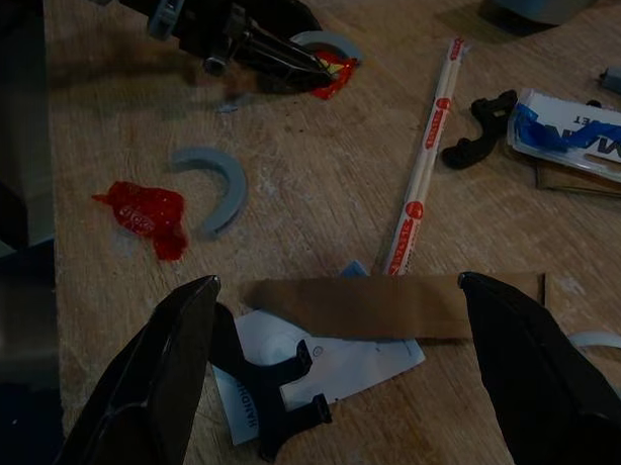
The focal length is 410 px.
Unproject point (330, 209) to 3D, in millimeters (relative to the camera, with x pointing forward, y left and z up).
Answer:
(215, -10, 12)

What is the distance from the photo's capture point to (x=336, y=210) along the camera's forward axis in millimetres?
214

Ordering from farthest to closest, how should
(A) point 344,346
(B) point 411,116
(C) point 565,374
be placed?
1. (B) point 411,116
2. (A) point 344,346
3. (C) point 565,374

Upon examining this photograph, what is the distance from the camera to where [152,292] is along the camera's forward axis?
0.620ft

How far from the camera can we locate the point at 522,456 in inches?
3.03

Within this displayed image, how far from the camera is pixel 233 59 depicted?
245mm

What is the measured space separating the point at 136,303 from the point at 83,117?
0.139 meters

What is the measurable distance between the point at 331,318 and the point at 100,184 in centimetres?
14.7

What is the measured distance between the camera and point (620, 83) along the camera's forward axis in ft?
0.843

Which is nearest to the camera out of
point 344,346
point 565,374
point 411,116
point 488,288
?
point 565,374

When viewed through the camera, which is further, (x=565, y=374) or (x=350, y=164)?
(x=350, y=164)

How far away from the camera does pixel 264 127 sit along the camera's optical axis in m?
0.250

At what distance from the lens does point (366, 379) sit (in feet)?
0.549

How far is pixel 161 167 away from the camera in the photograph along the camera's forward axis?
232 mm

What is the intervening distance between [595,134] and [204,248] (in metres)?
0.217

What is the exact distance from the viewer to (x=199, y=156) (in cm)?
23.0

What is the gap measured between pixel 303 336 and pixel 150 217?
0.099 meters

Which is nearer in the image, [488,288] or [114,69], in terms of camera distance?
[488,288]

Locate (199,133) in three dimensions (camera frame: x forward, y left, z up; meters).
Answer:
(0.247, 0.067, 0.060)

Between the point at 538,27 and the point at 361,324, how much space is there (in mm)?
275

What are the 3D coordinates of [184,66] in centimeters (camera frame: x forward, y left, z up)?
(28.3, 8.8, 11.6)

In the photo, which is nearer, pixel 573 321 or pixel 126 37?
pixel 573 321

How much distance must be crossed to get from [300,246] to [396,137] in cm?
9.3
